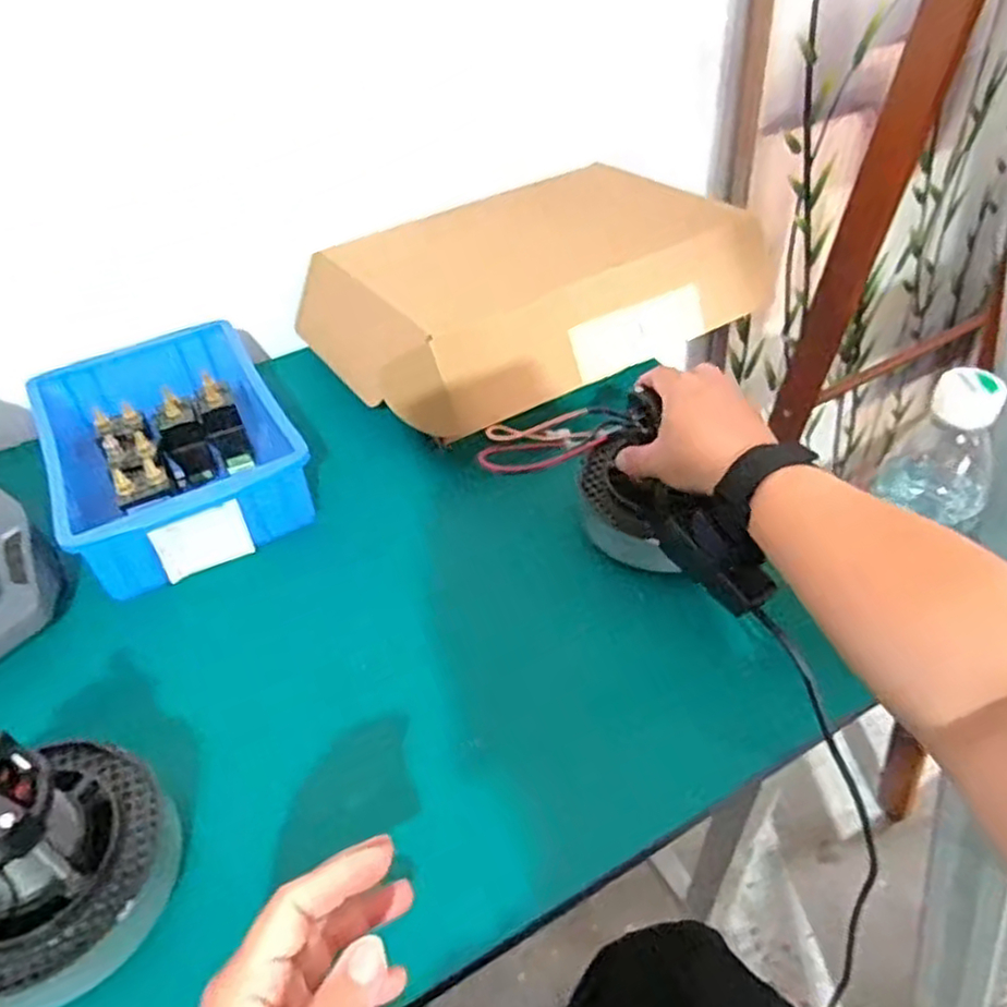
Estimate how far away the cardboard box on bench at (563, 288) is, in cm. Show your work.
Endpoints: (325, 363), (756, 220)
Real size ≈ 43.5 cm
Apparent size = sqrt((756 - 325)^2 + (363 - 220)^2) = 454 px
Focal length ≈ 770 px
Depth = focal length * real size / apparent size = 770 * 43.5 / 454 = 73.8 cm
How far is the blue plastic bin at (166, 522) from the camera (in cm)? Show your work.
Endpoints: (52, 522), (306, 442)
Real size ≈ 21.9 cm
Apparent size = sqrt((306 - 52)^2 + (522 - 442)^2) = 266 px
Depth = focal length * real size / apparent size = 770 * 21.9 / 266 = 63.4 cm
